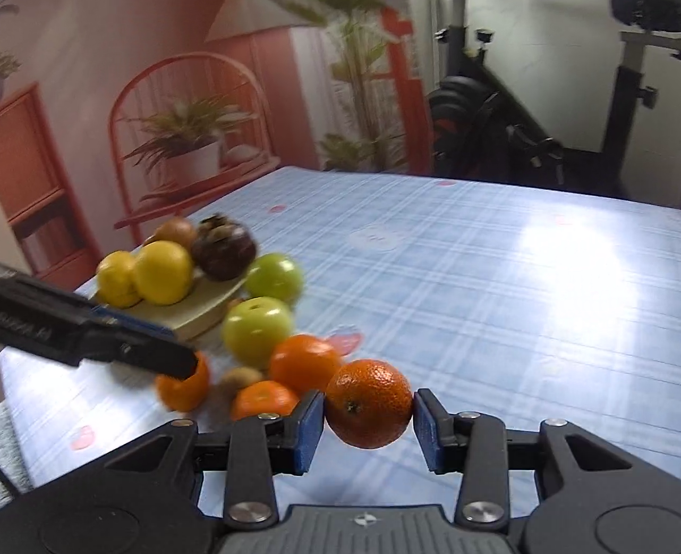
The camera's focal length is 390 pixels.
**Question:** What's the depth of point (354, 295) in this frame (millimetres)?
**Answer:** 312 millimetres

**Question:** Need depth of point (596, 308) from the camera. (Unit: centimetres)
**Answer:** 23.2 centimetres

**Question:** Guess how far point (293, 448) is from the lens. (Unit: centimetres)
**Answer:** 8.9 centimetres

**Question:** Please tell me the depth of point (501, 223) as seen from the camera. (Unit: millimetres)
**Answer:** 367 millimetres

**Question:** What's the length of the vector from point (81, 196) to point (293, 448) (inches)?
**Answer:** 39.0 inches

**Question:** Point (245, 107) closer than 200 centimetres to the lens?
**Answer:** yes

